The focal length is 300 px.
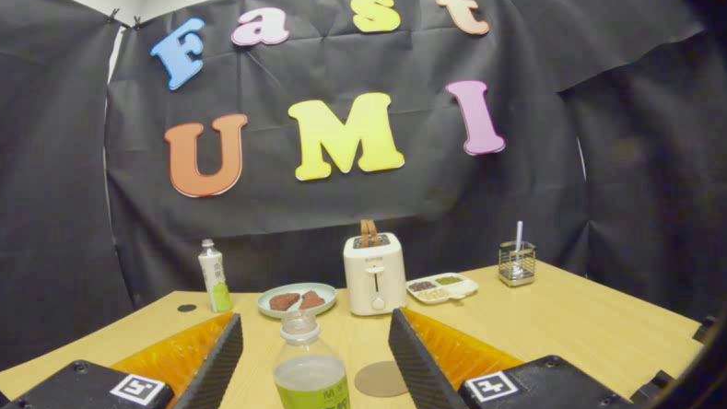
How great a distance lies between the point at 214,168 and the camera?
0.868 m

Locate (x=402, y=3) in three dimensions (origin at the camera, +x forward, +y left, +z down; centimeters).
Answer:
(93.7, -20.2, -93.5)

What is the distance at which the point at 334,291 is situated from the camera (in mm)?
716

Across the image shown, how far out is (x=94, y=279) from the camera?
2.194ft

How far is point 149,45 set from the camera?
2.804 feet

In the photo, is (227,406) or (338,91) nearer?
(227,406)

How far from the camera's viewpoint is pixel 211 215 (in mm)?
860

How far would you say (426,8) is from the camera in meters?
0.939

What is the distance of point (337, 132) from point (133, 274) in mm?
945

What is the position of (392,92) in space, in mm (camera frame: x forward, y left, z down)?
(913, -105, -418)

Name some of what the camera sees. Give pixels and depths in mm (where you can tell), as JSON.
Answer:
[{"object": "clear cup", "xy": [517, 262]}, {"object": "pale green plate", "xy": [297, 299], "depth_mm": 690}, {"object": "round brown coaster", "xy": [381, 379], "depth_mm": 355}, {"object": "small white divided tray", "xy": [441, 288], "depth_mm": 662}, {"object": "juice bottle", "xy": [313, 394], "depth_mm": 176}, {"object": "wooden counter", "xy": [577, 329]}]

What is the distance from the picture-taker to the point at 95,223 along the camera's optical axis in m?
0.720

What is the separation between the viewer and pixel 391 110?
0.908m

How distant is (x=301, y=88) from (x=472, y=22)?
0.798 meters

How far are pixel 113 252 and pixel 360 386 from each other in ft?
3.301

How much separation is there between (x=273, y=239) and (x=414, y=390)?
2.705ft
